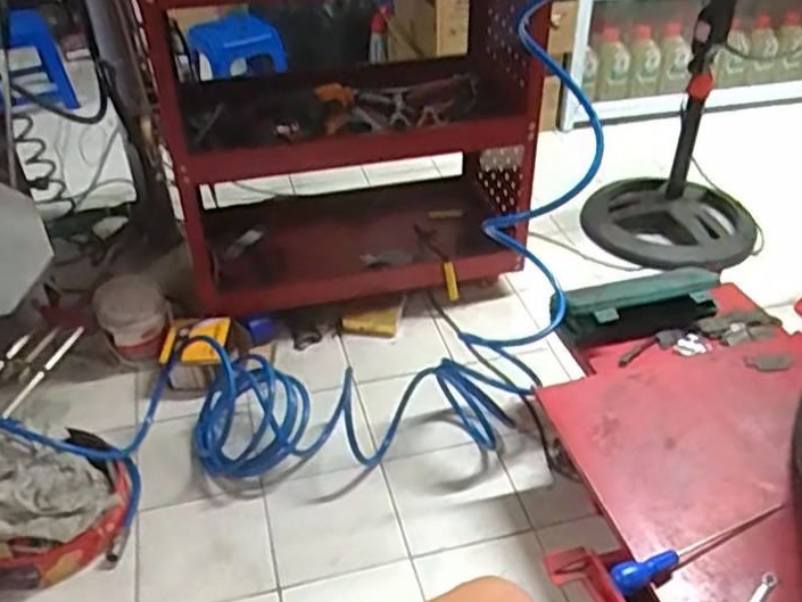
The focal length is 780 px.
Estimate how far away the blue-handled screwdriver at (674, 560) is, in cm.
97.4
